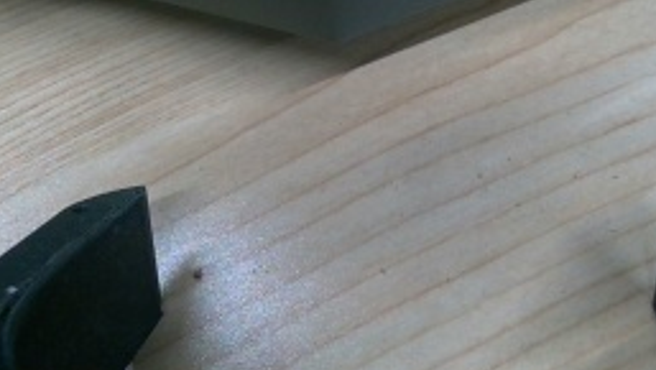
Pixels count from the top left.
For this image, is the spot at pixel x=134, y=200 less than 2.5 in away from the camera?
No.
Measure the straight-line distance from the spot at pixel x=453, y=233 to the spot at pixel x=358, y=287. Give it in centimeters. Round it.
3 cm
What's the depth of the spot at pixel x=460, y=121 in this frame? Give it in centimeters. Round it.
Around 15 cm.
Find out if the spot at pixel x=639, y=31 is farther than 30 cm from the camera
No.
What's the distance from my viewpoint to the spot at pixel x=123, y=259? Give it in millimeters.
Maybe 83 mm.
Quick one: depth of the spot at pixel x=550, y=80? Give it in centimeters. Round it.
16 cm or so.
